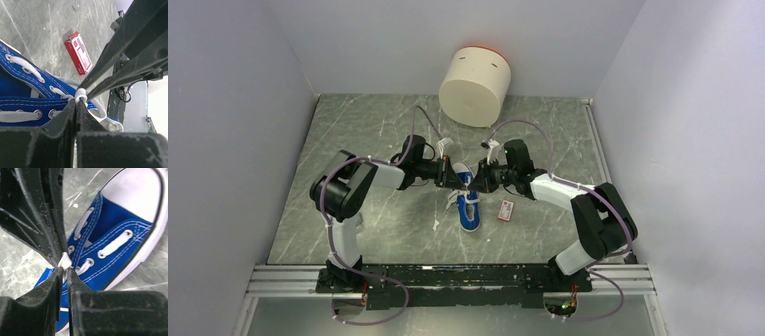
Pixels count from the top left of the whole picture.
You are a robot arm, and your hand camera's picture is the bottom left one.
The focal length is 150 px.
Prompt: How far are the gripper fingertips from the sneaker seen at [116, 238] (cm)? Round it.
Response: 6 cm

